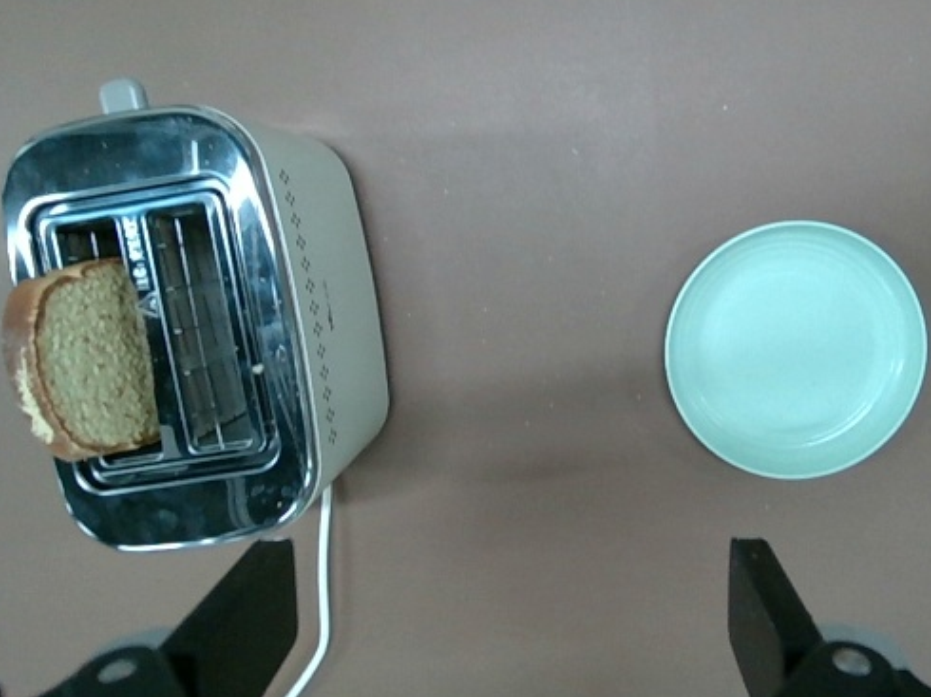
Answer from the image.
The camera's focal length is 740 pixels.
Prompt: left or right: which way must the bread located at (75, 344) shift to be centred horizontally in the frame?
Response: right

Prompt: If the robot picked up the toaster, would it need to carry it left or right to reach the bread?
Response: left

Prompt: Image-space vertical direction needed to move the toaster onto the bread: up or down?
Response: down

